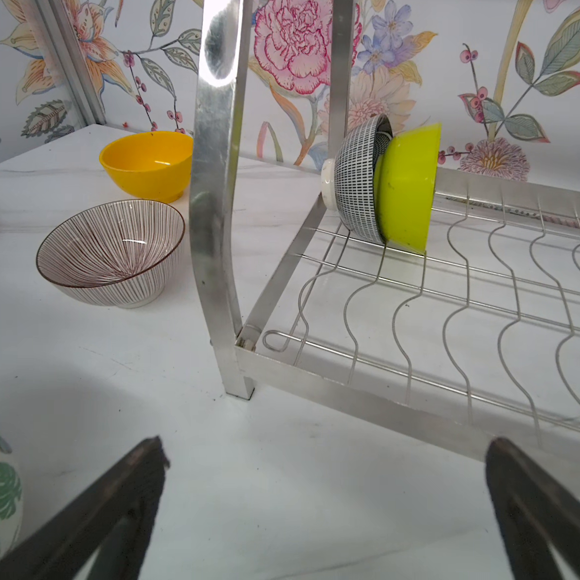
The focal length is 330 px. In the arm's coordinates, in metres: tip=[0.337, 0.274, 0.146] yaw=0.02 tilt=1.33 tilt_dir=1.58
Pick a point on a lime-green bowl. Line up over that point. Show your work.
Lime-green bowl: at (408, 189)
Going straight down, the gripper lands at: (312, 566)
Offset right in the picture ≈ 0.076 m
Offset up in the picture ≈ 0.204 m
Picture right, in the arm's axes = (cos(yaw), sin(yaw)) = (cos(0.02), sin(0.02)) = (1.000, 0.020)
Picture up, in the arm's axes = (-sin(yaw), cos(yaw)) = (-0.020, 1.000)
Move = offset right × picture right + offset up × picture up = 0.076 × (1.000, 0.020) + 0.204 × (-0.020, 1.000) = (0.072, 0.206) m
New position = tip + move = (0.337, 0.274) + (0.072, 0.206) = (0.409, 0.480) m
Distance to move = √(0.072² + 0.206²) = 0.218 m
Lined up to begin with (within 0.02 m)? 0.218 ≥ 0.02, so no
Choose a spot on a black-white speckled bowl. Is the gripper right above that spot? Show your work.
Black-white speckled bowl: at (358, 189)
Going straight down, the gripper lands at: (312, 566)
Offset right in the picture ≈ 0.036 m
Offset up in the picture ≈ 0.210 m
Picture right, in the arm's axes = (cos(yaw), sin(yaw)) = (cos(0.02), sin(0.02)) = (1.000, 0.020)
Picture up, in the arm's axes = (-sin(yaw), cos(yaw)) = (-0.020, 1.000)
Move = offset right × picture right + offset up × picture up = 0.036 × (1.000, 0.020) + 0.210 × (-0.020, 1.000) = (0.032, 0.211) m
New position = tip + move = (0.337, 0.274) + (0.032, 0.211) = (0.369, 0.485) m
Distance to move = √(0.032² + 0.211²) = 0.213 m
Lined up (within 0.02 m)? 0.213 ≥ 0.02, so no
